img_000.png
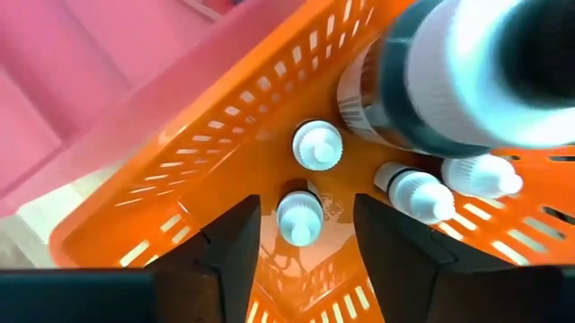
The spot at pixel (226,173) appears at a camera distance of 14.0 cm.
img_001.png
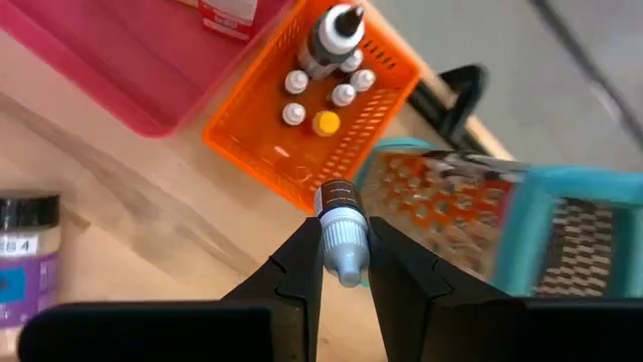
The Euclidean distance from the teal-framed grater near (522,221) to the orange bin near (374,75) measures 17.0 cm.
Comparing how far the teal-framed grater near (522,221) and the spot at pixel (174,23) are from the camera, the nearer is the teal-framed grater near (522,221).
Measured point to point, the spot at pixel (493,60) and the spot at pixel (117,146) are 124.2 cm apart.
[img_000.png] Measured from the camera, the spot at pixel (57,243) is 8.7 cm away.
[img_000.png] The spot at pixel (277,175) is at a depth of 14.0 cm.
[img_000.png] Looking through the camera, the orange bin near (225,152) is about 13.7 cm away.
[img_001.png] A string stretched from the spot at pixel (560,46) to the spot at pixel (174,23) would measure 145.4 cm.
